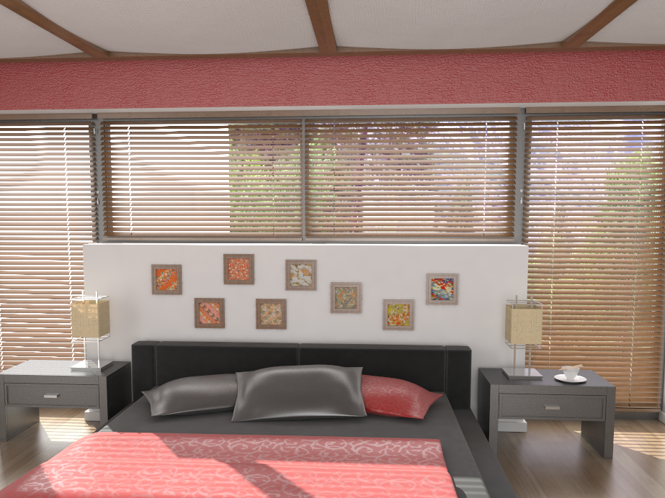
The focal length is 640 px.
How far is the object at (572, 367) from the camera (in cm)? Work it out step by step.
Opposite edges: (561, 368), (581, 366)
Actual size: about 11.9 cm
Size in the image = sqrt((581 - 561)^2 + (368 - 366)^2) = 20 px
Depth = focal length * actual size / size in the image = 640 * 11.9 / 20 = 380.8 cm
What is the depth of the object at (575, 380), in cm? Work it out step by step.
Opposite edges: (554, 377), (586, 380)
Actual size: about 19.3 cm
Size in the image = sqrt((586 - 554)^2 + (380 - 377)^2) = 32 px
Depth = focal length * actual size / size in the image = 640 * 19.3 / 32 = 386.0 cm
